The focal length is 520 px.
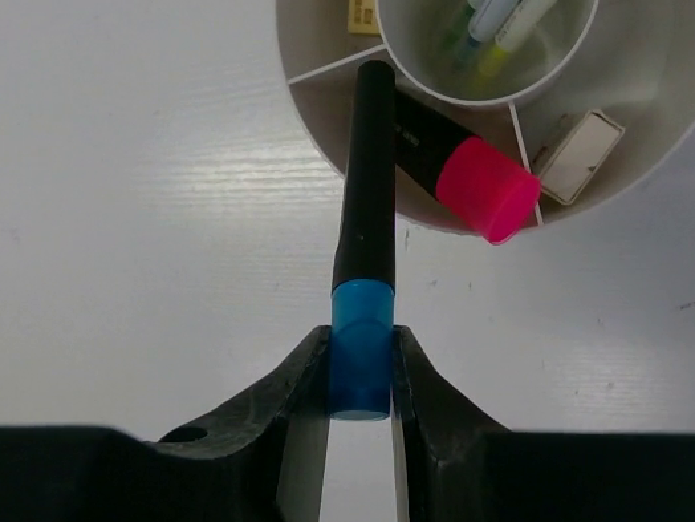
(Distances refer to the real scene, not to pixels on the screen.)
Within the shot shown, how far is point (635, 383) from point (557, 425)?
0.160ft

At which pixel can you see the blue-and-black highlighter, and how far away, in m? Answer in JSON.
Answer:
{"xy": [368, 181], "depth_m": 0.152}

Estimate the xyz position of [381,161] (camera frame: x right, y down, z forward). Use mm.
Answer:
(10, -30, 157)

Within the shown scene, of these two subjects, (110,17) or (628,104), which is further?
(110,17)

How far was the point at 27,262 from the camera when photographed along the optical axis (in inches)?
14.73

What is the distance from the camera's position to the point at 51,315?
0.380m

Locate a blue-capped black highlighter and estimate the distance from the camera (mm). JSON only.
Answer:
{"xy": [366, 239], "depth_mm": 141}

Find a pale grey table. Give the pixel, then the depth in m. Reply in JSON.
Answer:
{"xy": [120, 194], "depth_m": 0.338}

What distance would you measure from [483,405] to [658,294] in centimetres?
11.3

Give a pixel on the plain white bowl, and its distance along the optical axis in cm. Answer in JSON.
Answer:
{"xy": [669, 48], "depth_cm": 20.6}

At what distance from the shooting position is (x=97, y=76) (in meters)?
0.322

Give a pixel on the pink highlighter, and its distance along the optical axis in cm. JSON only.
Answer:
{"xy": [476, 185], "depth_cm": 17.8}

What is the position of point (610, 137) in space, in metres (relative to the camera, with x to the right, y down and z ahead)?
(0.090, -0.042, 0.173)

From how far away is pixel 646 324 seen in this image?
259mm

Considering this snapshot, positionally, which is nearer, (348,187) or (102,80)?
(348,187)

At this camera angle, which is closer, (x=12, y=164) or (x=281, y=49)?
(x=281, y=49)

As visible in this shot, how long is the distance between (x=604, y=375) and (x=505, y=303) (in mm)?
66

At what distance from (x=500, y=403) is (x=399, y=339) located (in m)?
0.193

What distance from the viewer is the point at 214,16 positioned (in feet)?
0.956

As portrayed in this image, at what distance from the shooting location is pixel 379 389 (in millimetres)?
94

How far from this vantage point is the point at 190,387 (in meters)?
0.357

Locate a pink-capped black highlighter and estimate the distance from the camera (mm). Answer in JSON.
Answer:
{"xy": [456, 166], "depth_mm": 185}

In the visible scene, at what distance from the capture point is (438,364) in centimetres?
29.9
